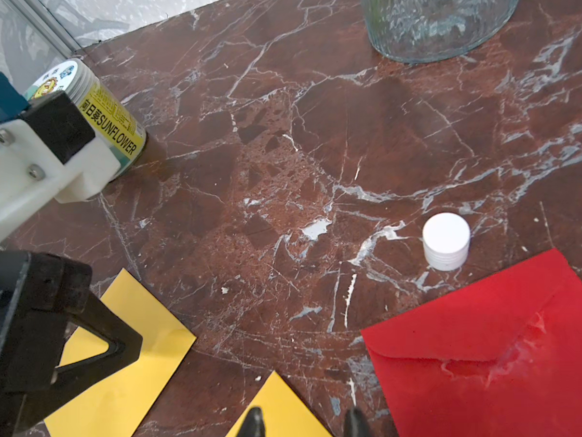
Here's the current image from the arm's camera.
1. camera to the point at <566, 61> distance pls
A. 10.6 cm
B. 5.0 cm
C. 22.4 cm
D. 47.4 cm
C
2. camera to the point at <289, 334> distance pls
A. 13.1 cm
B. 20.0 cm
B
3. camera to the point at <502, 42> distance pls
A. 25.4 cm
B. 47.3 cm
A
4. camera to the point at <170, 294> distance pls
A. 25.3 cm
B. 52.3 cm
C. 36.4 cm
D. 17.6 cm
A
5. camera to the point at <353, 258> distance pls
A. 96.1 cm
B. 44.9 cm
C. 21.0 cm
C
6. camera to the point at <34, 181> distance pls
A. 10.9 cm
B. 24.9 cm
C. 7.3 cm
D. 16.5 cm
D
